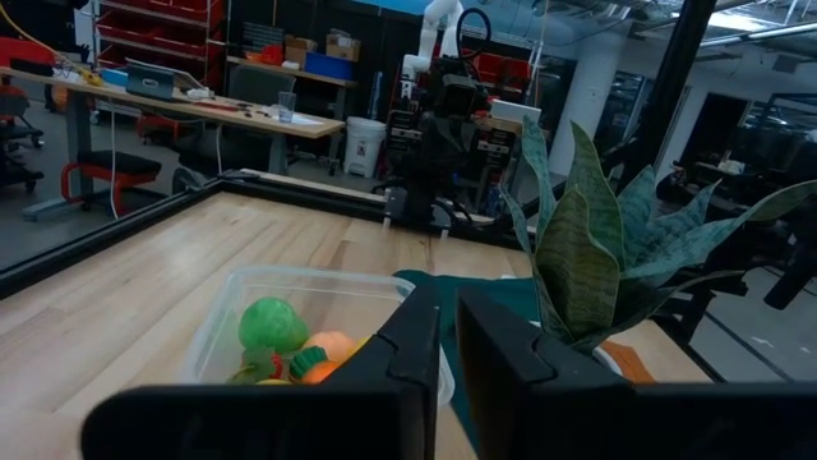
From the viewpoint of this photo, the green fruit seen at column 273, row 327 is 13 inches away.
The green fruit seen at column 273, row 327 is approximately 2 inches in width.
